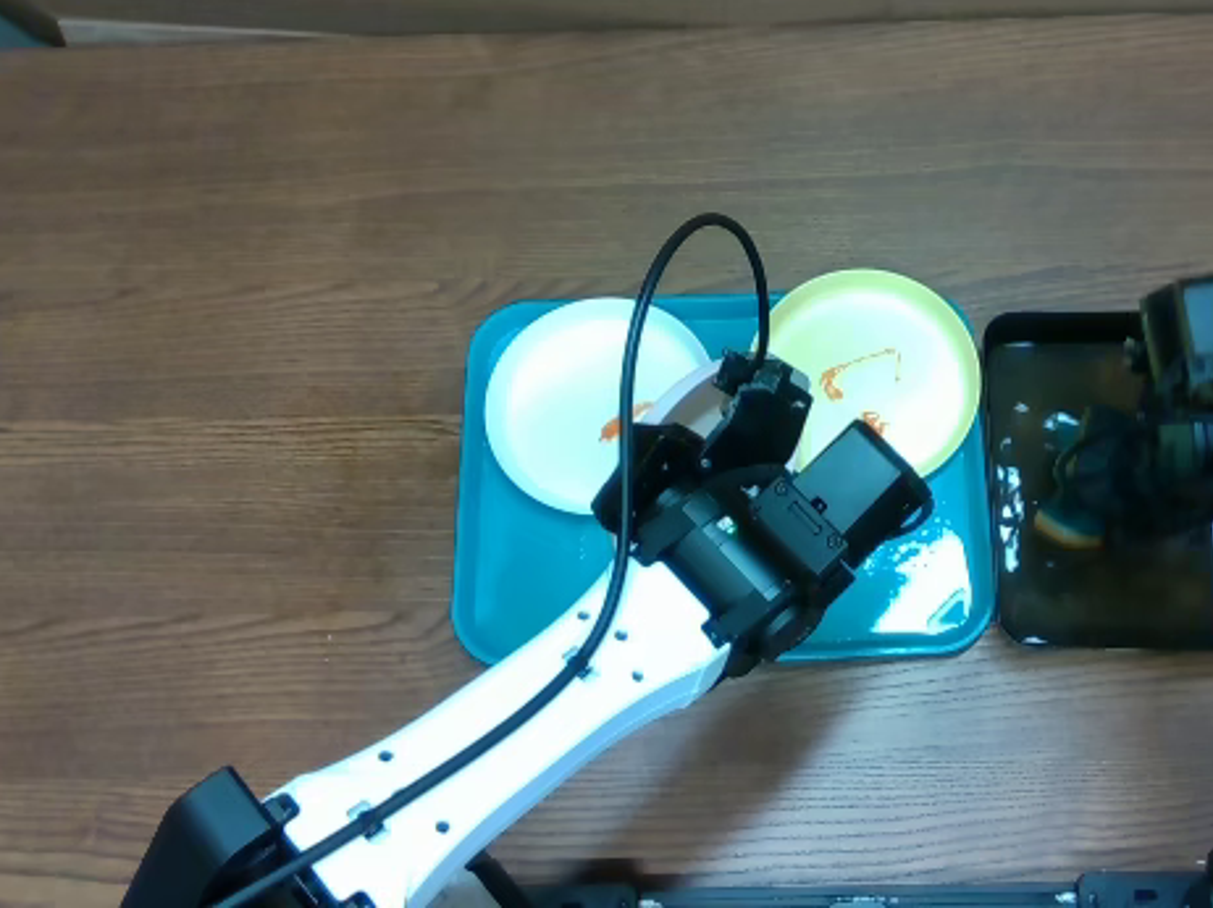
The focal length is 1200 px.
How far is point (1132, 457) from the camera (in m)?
0.761
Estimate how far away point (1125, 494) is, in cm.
77.5
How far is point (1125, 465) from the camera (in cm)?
77.0
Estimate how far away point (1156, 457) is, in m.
0.731
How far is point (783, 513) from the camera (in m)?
0.581
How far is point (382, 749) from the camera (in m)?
0.438
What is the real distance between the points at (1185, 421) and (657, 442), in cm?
28.2
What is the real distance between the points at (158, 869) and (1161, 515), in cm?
59.3
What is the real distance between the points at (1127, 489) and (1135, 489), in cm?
0.9
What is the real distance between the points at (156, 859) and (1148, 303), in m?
0.586
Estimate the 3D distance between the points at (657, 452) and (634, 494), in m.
0.027
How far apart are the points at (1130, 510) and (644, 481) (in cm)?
32.9
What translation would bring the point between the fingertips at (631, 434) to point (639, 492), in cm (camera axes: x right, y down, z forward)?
1.6, 3.2, -10.0
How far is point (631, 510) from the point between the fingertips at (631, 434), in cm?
10.6
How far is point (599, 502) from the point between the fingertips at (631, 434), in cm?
10.6
